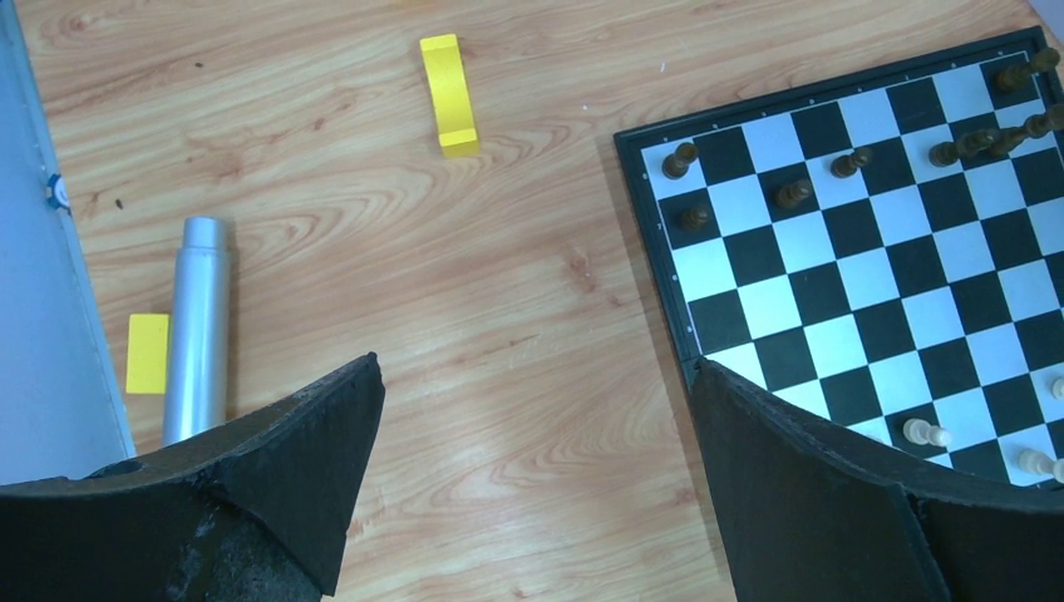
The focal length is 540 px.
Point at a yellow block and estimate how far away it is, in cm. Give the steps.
Pixel: (441, 55)
Opposite edges: (438, 37), (462, 156)
Span in the image = sqrt((462 - 438)^2 + (156 - 37)^2) = 121 px
Physical span ≈ 8.0 cm
Distance from the camera = focal length * physical span / span in the image = 540 * 8.0 / 121 = 35.7 cm
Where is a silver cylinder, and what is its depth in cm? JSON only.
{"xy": [197, 363], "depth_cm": 33.3}
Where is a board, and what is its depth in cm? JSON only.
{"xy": [873, 297], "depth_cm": 36.2}
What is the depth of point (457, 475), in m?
0.366
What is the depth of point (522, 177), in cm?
38.1
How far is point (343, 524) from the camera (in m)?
0.119
